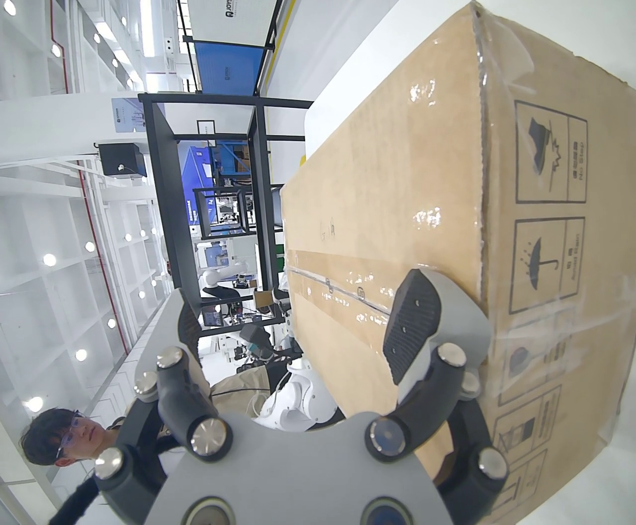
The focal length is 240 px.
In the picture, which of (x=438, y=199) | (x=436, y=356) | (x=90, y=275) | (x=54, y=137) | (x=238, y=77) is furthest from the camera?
(x=90, y=275)

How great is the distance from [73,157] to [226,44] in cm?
239.3

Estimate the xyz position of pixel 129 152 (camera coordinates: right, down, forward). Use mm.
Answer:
(-2251, -1423, 2844)

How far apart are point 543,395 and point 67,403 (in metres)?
5.09

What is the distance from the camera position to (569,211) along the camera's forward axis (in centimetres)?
8.2

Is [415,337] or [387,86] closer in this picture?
[415,337]

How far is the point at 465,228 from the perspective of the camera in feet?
0.27

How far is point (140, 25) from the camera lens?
12.004ft

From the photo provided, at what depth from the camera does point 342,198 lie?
16.8 centimetres

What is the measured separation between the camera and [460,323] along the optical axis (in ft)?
0.25

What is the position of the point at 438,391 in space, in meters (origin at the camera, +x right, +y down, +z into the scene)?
(0.034, 0.033, 0.064)

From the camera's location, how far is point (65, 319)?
11.272ft

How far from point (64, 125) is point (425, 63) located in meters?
4.14

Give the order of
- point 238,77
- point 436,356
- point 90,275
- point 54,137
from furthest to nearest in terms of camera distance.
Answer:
point 90,275 → point 238,77 → point 54,137 → point 436,356

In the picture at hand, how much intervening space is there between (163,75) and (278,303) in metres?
5.49

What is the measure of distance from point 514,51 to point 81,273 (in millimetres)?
5429

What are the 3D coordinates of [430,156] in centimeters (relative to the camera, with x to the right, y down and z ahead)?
(4.6, -4.3, 9.1)

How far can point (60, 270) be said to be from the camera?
3448 mm

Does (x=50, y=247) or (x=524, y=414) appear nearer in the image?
(x=524, y=414)

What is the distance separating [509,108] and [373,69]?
39.6cm

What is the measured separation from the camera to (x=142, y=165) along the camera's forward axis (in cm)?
304.0

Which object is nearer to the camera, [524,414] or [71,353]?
[524,414]

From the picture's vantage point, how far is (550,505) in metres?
0.19
